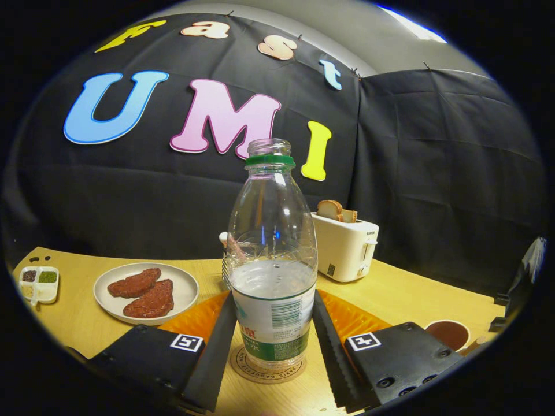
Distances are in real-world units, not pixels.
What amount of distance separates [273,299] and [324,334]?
39 mm

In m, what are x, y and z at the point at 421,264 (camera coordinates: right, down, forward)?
(0.698, 0.304, 0.684)

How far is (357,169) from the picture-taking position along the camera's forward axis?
38.15 inches

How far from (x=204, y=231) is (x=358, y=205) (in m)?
0.797

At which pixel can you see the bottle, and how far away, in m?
[272, 271], 0.099 m

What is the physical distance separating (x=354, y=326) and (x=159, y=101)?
61.5cm

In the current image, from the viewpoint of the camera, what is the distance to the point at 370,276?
1.421ft

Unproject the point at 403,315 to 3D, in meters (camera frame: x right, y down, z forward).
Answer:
(0.242, 0.230, 0.242)

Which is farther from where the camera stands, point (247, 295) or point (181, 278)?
point (181, 278)

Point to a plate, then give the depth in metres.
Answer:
[145, 292], 0.232 metres

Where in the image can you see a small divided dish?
[39, 283]

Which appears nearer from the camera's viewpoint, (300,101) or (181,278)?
(181,278)

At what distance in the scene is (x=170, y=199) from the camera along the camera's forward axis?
43.1 centimetres

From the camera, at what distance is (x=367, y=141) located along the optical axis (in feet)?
3.214

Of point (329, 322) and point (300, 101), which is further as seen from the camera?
point (300, 101)

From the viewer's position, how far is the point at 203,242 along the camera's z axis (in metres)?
0.499

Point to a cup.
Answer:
[448, 334]

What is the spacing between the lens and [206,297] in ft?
0.929

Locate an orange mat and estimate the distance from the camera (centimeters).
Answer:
[354,318], 8.9 centimeters

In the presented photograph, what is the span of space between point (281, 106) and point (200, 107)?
0.319 metres

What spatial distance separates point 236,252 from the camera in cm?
10.5

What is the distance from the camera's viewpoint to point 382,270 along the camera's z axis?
48.0 centimetres

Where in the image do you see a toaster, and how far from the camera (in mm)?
(345,245), 393 mm
